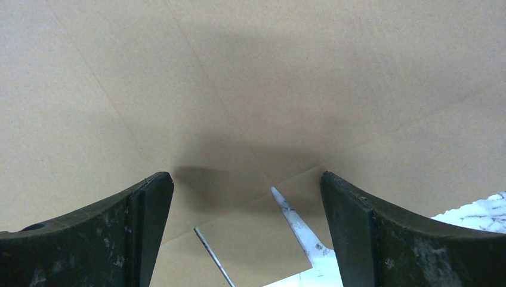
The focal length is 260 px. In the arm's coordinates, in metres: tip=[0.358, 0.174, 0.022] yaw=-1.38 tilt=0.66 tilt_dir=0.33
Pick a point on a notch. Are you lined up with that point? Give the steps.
Notch: pixel (292, 219)
Where the gripper would land if lowered vertically: (247, 174)
Offset right in the image: about 0.028 m
Offset up in the image: about -0.029 m
Image right, in the arm's axes = (cos(yaw), sin(yaw)) = (cos(-1.38), sin(-1.38)) = (0.190, -0.982)
Image up, in the arm's axes = (-sin(yaw), cos(yaw)) = (0.982, 0.190)
Move = offset right * image right + offset up * image up = 0.028 * (0.190, -0.982) + (-0.029) * (0.982, 0.190) = (-0.023, -0.033) m
New position = tip + move = (0.358, 0.174) + (-0.023, -0.033) = (0.335, 0.141) m
Distance to move = sqrt((-0.023)^2 + (-0.033)^2) = 0.040 m
Lined up (within 0.02 m)? 0.040 >= 0.02, so no
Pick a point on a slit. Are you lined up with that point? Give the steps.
Slit: pixel (212, 254)
Where the gripper would land if lowered vertically: (247, 174)
Offset right in the image: about -0.025 m
Offset up in the image: about -0.057 m
Image right, in the arm's axes = (cos(yaw), sin(yaw)) = (cos(-1.38), sin(-1.38)) = (0.190, -0.982)
Image up, in the arm's axes = (-sin(yaw), cos(yaw)) = (0.982, 0.190)
Move = offset right * image right + offset up * image up = -0.025 * (0.190, -0.982) + (-0.057) * (0.982, 0.190) = (-0.061, 0.014) m
New position = tip + move = (0.358, 0.174) + (-0.061, 0.014) = (0.297, 0.188) m
Distance to move = sqrt((-0.061)^2 + 0.014^2) = 0.063 m
Lined up (within 0.02 m)? 0.063 >= 0.02, so no
